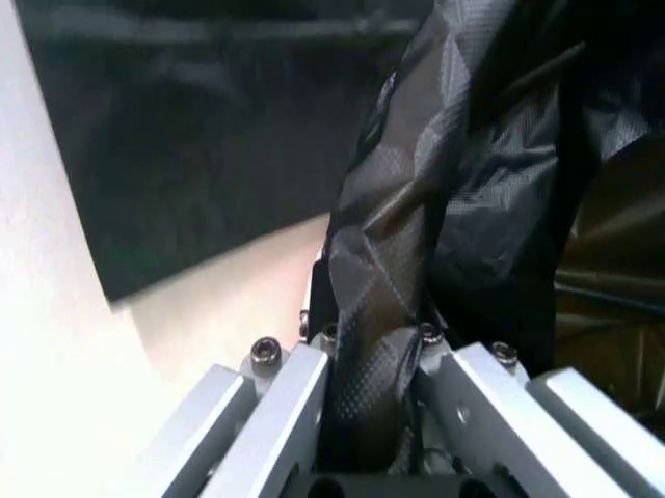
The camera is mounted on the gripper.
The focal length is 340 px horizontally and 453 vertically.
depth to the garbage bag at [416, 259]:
3.7 in
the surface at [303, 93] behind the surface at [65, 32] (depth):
2.9 in
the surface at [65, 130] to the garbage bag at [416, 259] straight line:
7.7 in
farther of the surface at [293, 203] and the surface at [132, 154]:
the surface at [293, 203]
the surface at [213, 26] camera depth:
8.3 in
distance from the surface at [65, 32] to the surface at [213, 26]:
3.0 in
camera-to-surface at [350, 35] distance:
10.0 in
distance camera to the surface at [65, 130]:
7.1 in
